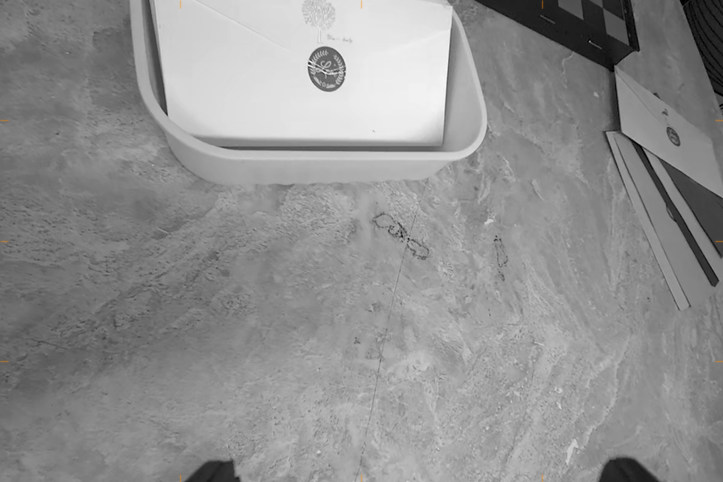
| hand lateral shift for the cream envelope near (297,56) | left: 87 mm |
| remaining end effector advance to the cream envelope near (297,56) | 256 mm |
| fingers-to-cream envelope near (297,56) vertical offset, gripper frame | up: 65 mm |
